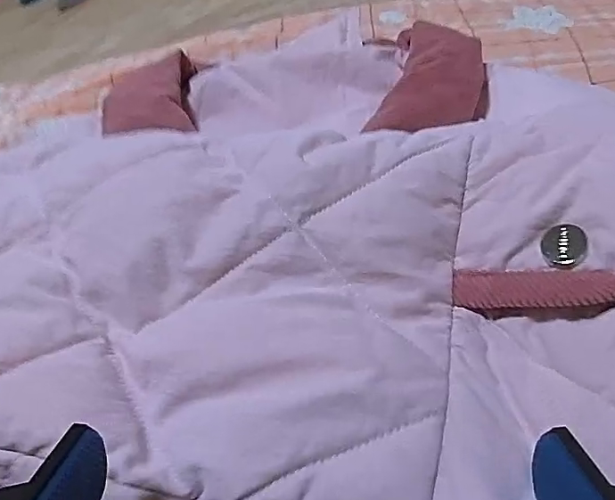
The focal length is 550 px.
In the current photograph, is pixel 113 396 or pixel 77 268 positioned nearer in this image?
pixel 113 396

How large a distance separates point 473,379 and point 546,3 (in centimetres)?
44.6

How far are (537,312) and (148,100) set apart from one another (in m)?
0.273

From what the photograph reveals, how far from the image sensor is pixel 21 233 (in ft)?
0.663

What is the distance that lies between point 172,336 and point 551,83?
248 mm

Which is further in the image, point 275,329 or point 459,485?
point 275,329

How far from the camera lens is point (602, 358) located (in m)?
0.119

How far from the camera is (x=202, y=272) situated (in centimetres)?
17.0

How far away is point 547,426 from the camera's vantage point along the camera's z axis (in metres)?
0.115

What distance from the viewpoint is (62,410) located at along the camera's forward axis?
13.9cm

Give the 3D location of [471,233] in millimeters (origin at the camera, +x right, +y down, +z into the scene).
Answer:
(50, -5, 163)

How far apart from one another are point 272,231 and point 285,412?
0.063m

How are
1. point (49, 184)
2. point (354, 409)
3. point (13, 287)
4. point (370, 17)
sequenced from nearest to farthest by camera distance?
point (354, 409) → point (13, 287) → point (49, 184) → point (370, 17)

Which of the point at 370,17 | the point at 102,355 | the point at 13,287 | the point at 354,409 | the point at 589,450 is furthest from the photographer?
the point at 370,17

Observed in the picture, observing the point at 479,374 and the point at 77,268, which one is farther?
the point at 77,268

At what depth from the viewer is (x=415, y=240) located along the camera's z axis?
0.166 meters

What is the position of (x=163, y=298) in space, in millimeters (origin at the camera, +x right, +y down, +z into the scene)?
(-45, 15, 166)

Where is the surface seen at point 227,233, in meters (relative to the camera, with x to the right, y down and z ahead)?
(-0.026, -0.005, 0.178)

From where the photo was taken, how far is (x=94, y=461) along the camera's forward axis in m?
0.105

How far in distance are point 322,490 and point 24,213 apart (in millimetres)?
172

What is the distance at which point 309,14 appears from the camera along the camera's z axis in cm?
49.7

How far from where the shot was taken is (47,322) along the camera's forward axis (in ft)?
0.534
